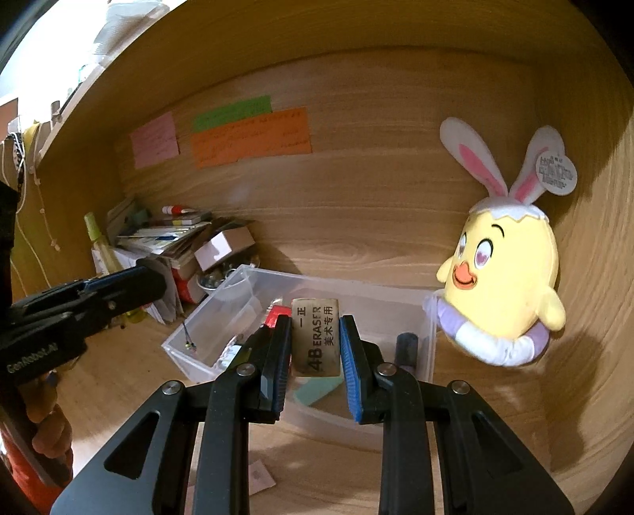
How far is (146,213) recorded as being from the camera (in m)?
0.444

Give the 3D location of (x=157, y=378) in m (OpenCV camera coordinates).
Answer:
(-0.218, 0.162, 0.266)

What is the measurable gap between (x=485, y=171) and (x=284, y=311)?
30.5 centimetres

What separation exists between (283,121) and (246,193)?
0.425 feet

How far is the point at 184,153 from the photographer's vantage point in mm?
357

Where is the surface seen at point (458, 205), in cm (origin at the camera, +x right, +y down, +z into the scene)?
(19.7, -7.7, 28.2)

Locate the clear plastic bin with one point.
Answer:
(429, 349)

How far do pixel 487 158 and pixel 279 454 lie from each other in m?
0.382

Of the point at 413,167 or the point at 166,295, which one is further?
the point at 166,295

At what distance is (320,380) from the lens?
240 mm

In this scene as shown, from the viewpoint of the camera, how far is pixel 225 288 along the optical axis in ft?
1.005

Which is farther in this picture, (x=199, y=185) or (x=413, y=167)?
(x=199, y=185)

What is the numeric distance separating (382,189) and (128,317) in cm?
49.5

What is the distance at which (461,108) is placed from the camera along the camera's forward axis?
213 millimetres

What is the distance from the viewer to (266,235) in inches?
15.72

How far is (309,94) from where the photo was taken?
0.262 meters

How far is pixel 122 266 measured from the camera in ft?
1.060

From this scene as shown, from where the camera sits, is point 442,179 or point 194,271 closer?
point 442,179
